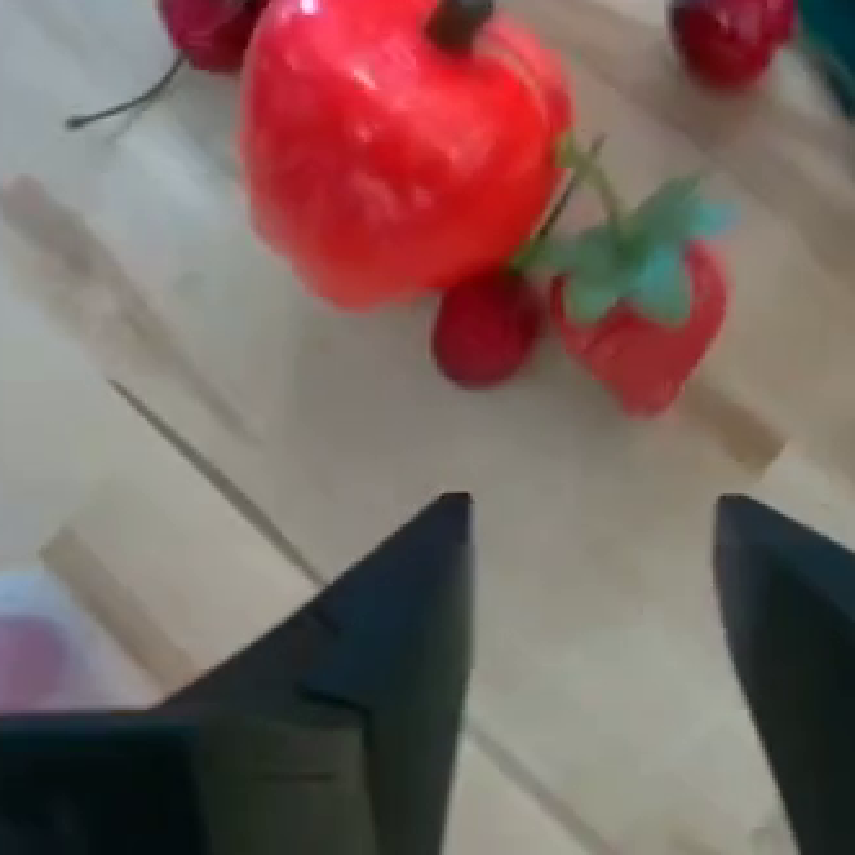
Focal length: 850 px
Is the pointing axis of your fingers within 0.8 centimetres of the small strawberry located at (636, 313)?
No.
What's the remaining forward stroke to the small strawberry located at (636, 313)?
4.1 centimetres.
